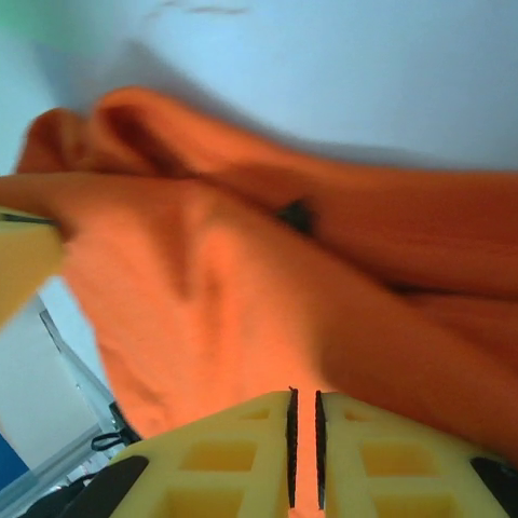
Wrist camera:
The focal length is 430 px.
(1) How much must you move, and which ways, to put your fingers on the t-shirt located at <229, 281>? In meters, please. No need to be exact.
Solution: 0.02m left; 0.02m up; 0.03m forward
